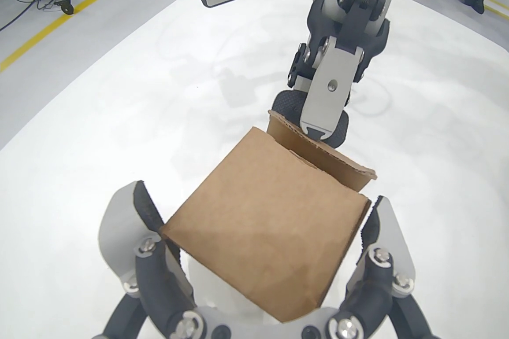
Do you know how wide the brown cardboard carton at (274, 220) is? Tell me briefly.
roughly 8.0 cm
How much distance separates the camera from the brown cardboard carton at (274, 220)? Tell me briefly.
Around 10.3 cm.
